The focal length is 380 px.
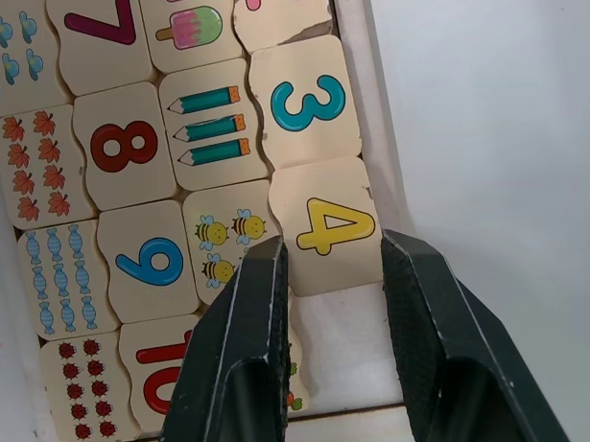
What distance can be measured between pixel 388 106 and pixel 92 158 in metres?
0.09

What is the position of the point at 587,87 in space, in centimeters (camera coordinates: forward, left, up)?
(10.4, -8.3, 3.8)

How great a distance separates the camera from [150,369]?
0.12m

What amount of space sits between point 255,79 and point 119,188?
2.08 inches

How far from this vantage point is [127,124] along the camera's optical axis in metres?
0.11

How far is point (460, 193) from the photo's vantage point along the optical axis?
0.355 ft

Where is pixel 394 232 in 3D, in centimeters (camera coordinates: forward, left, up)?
(10.3, -2.7, -0.3)

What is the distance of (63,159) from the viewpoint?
114mm

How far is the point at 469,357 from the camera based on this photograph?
0.193 ft

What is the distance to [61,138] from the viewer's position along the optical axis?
0.11 m

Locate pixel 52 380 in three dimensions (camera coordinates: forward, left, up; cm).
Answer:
(12.0, 8.0, -5.2)

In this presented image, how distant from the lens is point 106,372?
0.12m

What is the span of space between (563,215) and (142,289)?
5.04 inches

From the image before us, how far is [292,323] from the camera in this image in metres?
0.11

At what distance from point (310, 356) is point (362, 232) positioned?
41mm

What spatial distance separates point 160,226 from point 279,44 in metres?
0.06

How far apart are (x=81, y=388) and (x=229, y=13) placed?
0.414 feet

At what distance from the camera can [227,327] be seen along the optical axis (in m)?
0.07
